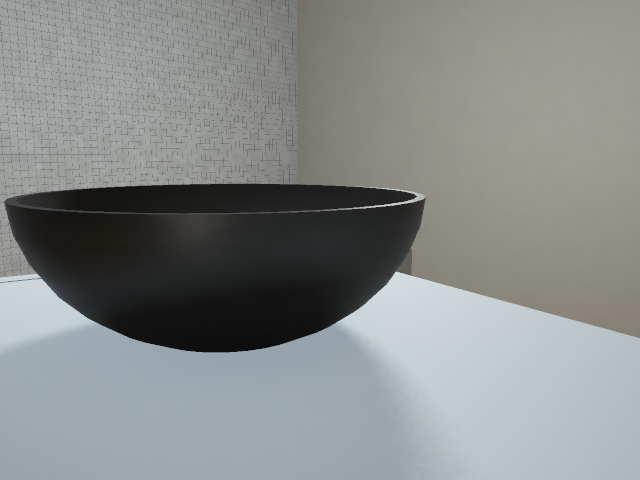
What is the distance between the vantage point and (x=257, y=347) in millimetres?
172

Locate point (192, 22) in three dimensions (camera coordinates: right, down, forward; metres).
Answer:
(-0.723, -1.233, 3.124)

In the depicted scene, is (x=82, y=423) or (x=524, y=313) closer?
(x=82, y=423)

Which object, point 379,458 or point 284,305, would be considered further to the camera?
point 284,305

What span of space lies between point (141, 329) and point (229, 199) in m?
0.119

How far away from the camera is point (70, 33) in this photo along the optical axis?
258.8 cm

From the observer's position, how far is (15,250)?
248.8cm

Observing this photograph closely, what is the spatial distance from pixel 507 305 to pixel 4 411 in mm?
184

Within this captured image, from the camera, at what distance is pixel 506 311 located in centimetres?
22.3

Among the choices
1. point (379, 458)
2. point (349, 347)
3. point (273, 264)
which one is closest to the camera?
point (379, 458)

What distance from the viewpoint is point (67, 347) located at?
18.0 cm

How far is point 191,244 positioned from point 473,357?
3.76 inches

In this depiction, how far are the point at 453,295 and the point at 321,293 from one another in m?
0.115

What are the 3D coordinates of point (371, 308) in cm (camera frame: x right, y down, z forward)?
(2.1, 2.8, 22.7)

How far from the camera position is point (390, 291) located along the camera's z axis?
0.838 feet

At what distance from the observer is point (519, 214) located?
118.78 inches

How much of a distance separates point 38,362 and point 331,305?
0.091 m

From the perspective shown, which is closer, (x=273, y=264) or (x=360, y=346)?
(x=273, y=264)

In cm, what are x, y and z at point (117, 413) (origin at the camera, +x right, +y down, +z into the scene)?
(-4.9, 4.2, 13.4)

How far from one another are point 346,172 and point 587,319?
5.603 feet

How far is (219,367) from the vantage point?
164mm

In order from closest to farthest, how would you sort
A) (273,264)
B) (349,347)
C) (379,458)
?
(379,458), (273,264), (349,347)

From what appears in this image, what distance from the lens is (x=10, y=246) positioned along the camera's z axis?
97.22 inches
